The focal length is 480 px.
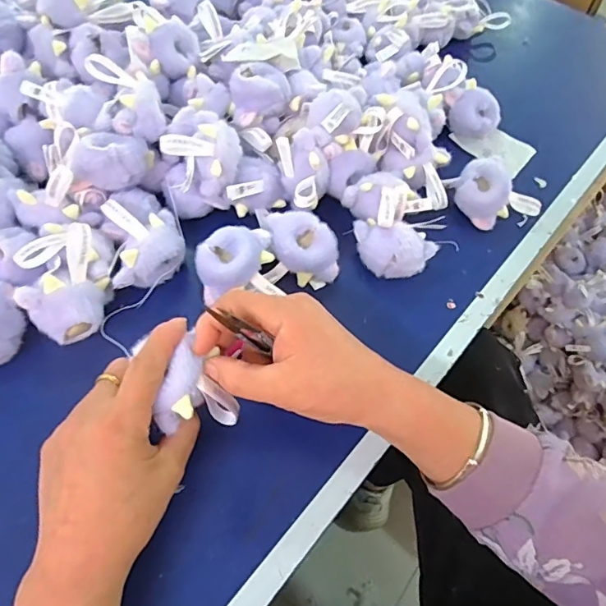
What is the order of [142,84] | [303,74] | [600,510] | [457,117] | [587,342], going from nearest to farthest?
1. [600,510]
2. [142,84]
3. [303,74]
4. [457,117]
5. [587,342]

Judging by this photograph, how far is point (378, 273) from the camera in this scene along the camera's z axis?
1.420 feet

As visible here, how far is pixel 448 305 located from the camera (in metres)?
0.427

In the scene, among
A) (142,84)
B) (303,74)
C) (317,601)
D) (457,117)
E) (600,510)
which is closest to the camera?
(600,510)

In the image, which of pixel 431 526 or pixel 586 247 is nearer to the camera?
pixel 431 526

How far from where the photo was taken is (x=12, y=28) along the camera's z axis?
0.450 metres

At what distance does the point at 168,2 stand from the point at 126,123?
20.6cm

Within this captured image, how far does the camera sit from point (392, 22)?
22.22 inches

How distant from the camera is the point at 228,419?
0.328 metres

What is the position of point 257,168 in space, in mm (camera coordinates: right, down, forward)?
(-42, -123, 437)

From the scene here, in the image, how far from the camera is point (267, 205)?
458 millimetres

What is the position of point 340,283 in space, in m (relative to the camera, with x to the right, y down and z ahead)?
(0.034, -0.017, 0.432)

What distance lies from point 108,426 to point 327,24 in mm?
494

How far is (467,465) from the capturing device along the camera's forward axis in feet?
1.035

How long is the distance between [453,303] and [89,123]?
1.188 feet

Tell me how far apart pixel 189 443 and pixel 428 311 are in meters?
0.231

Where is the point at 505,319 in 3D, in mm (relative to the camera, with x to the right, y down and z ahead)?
(413, 33, 978)

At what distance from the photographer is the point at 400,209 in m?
0.430

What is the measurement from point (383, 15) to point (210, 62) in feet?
0.744

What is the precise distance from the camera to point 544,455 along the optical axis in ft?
1.064

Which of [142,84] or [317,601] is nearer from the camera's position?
[142,84]

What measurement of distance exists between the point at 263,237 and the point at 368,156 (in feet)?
0.440

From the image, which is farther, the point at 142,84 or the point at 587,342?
the point at 587,342
